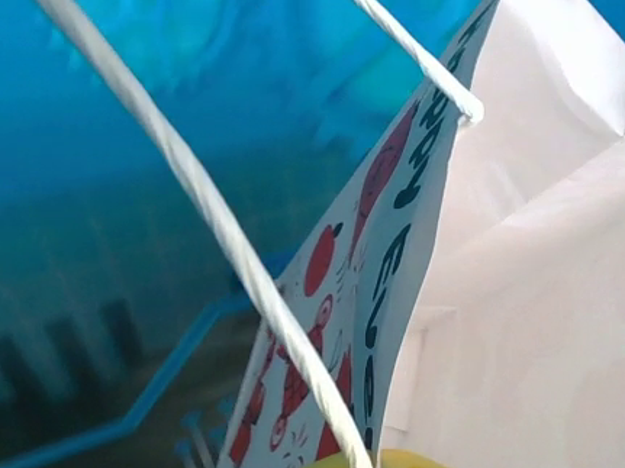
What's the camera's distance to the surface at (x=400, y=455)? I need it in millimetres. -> 84
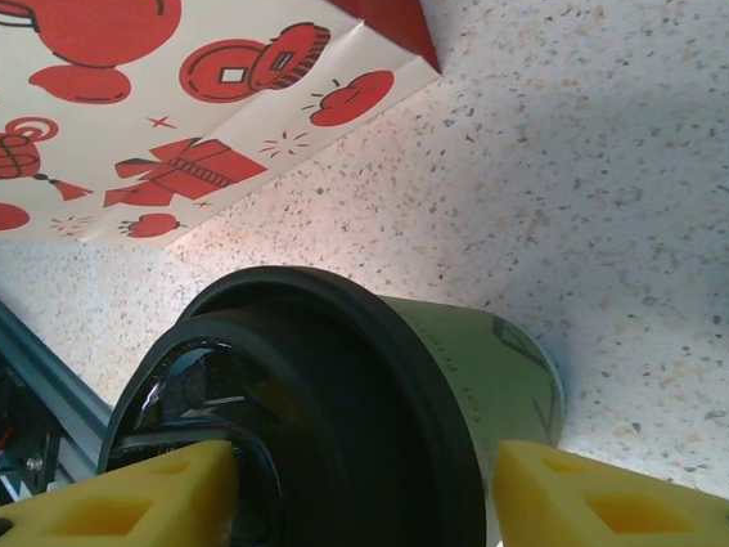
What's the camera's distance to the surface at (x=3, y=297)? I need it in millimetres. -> 492
